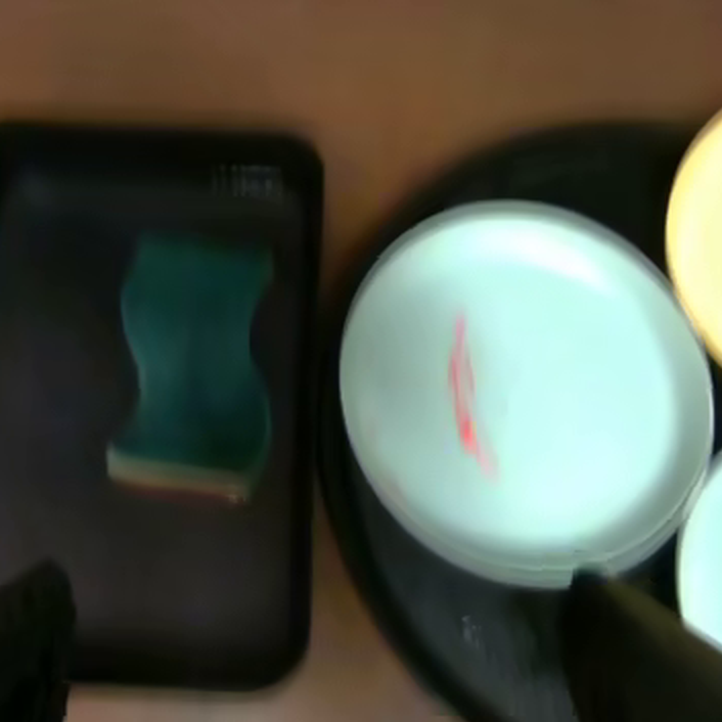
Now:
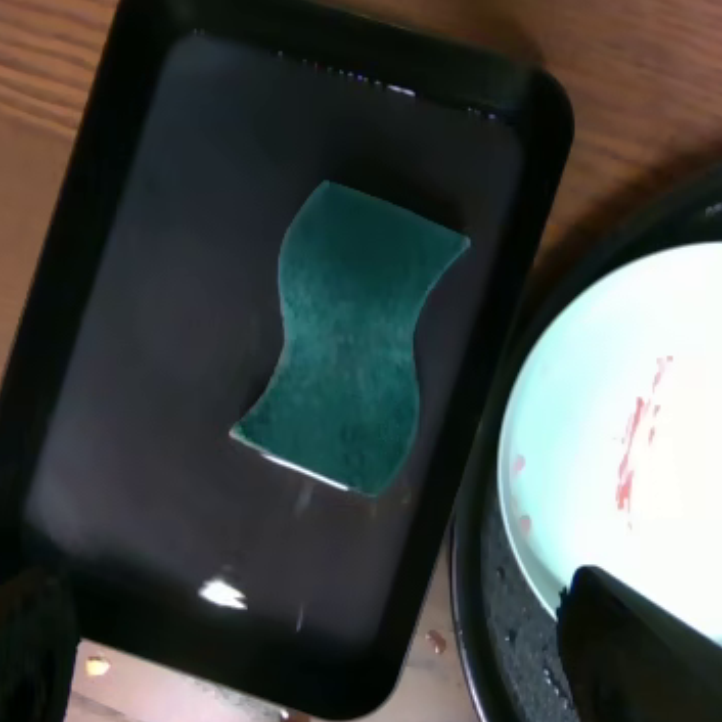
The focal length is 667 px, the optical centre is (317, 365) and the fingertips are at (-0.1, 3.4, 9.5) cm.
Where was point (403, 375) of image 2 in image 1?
[247, 373]
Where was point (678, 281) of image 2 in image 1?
[445, 252]
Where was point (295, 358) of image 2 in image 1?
[151, 384]
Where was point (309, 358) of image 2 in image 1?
[163, 381]
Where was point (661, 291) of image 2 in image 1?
[437, 262]
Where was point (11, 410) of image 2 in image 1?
out of view
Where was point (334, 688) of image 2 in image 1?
[254, 662]
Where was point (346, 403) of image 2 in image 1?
[203, 409]
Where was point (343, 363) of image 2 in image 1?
[192, 377]
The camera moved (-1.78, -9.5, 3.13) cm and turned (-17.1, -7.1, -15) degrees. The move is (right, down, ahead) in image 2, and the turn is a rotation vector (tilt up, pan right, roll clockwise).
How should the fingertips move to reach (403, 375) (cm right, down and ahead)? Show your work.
In image 1: (247, 373)
Lens distortion: small
With the camera's turn undone = (247, 373) rotated by (17.1, 7.1, 15) degrees = (355, 163)
Disparity in y = 163 - 375 = -212 px
Pixels from centre = 163 - 365 = -202 px
Depth = (focal length * move down - pixels from centre * move ahead) / disparity = (667 * (-9.5) - (-202) * 3.13) / (-212) = (-6336.5 - (-632.26)) / (-212) = -5704.24 / (-212) = 26.9 cm
Right of the camera = (x - centre x) * depth / focal length = (403 - 317) * 26.9 / 667 = 3.5 cm
Down from the camera = (y - centre y) * depth / focal length = (375 - 365) * 26.9 / 667 = 0.4 cm
From the fingertips = (right, down, depth) - fingertips = (3.5, 0.4, 26.9) - (-0.1, 3.4, 9.5) = (3.6, -3.0, 17.4) cm
Would the fingertips close on that exact spot? no
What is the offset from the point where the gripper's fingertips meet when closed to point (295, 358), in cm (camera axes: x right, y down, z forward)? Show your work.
In image 1: (151, 384)
Lens distortion: small
With the camera's turn undone = (151, 384) rotated by (17.1, 7.1, 15) degrees = (258, 150)
Disparity in y = 150 - 358 = -208 px
Pixels from centre = 150 - 365 = -215 px
Depth = (focal length * move down - pixels from centre * move ahead) / disparity = (667 * (-9.5) - (-215) * 3.13) / (-208) = (-6336.5 - (-672.95)) / (-208) = -5663.55 / (-208) = 27.2 cm
Right of the camera = (x - centre x) * depth / focal length = (295 - 317) * 27.2 / 667 = -0.9 cm
Down from the camera = (y - centre y) * depth / focal length = (358 - 365) * 27.2 / 667 = -0.3 cm
From the fingertips = (right, down, depth) - fingertips = (-0.9, -0.3, 27.2) - (-0.1, 3.4, 9.5) = (-0.8, -3.7, 17.7) cm
Would the fingertips close on that exact spot? no
